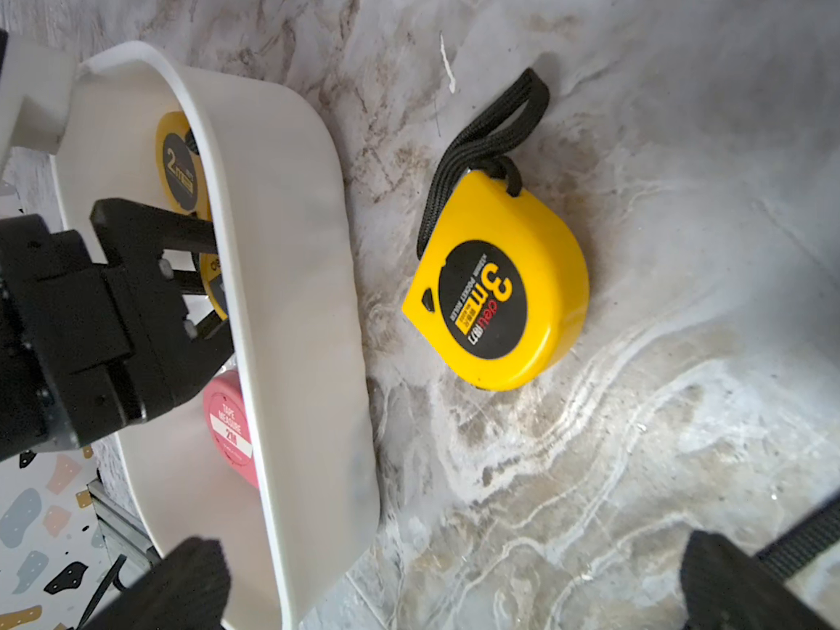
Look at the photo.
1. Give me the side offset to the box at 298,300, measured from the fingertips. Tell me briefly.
Should be 6.3 cm left.
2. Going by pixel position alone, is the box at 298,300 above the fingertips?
Yes.
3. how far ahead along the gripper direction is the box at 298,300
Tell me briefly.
Looks like 10.3 cm.
